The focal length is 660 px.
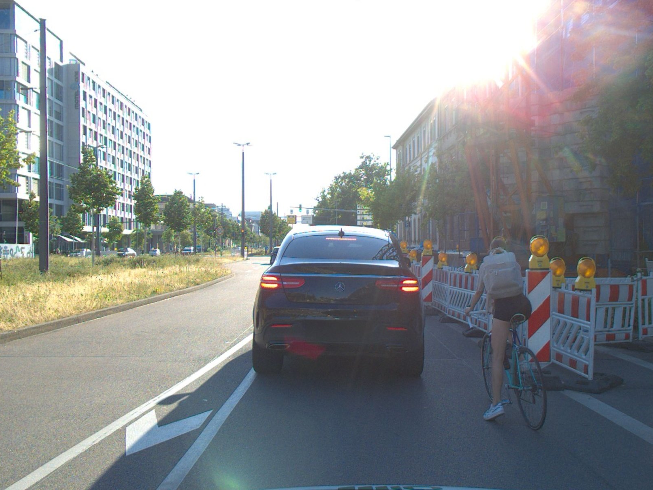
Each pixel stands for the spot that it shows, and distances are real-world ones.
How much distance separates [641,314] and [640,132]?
10.1 ft

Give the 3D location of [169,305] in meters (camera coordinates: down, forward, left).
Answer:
(1.40, 16.26, 3.81)

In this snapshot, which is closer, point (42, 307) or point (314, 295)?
point (314, 295)

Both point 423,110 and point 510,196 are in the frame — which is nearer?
point 510,196

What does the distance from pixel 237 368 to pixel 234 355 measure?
95cm

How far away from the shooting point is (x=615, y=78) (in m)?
11.6

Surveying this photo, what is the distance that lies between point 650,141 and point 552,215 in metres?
3.47

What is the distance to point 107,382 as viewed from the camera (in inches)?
288

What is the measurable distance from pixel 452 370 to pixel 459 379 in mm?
479

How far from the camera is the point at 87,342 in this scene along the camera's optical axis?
10.2 metres

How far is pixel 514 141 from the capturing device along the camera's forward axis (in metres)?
14.4

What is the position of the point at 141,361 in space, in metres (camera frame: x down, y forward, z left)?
(1.43, 8.62, 2.38)

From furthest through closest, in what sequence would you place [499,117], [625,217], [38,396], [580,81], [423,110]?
[423,110], [625,217], [499,117], [580,81], [38,396]

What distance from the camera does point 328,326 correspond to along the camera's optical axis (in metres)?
6.93

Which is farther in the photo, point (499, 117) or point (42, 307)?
point (499, 117)

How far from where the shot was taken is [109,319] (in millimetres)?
13061

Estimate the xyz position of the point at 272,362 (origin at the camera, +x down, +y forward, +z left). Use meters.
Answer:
(1.29, 7.65, 0.62)

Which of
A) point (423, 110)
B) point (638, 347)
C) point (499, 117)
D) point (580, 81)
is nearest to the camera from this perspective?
point (638, 347)

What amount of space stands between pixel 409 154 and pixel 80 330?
5725 centimetres

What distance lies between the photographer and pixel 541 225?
14.9m

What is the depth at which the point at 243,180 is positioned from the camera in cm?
7388

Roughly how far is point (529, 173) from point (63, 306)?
37.7 feet

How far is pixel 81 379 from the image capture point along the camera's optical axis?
298 inches
